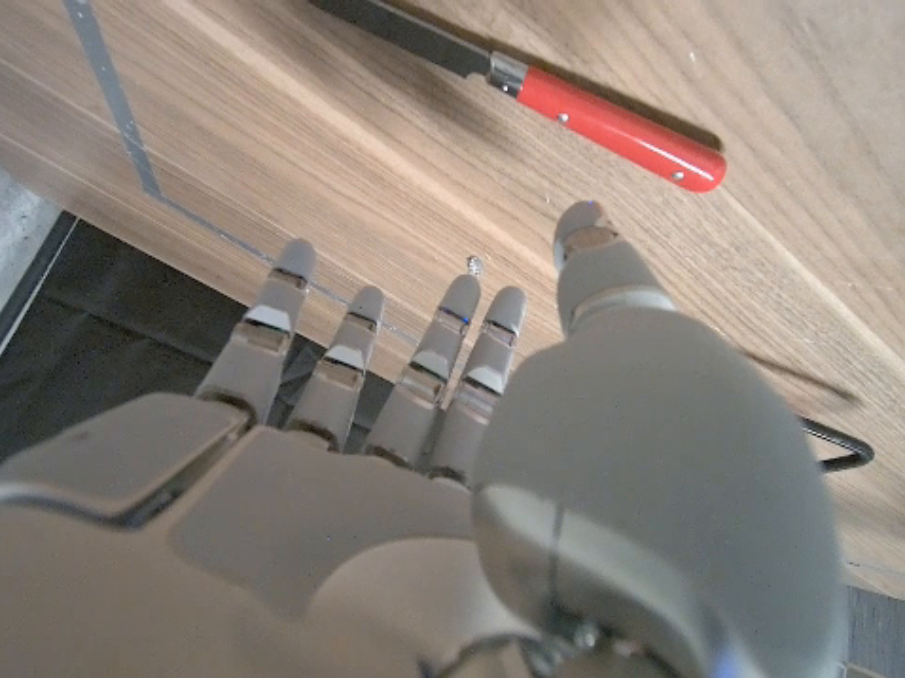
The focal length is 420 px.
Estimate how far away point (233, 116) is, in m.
0.260
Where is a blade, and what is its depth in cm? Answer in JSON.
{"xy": [415, 31], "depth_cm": 16.4}
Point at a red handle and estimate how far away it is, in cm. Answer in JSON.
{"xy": [646, 142], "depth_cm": 16.1}
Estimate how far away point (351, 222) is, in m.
0.317
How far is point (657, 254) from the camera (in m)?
0.225
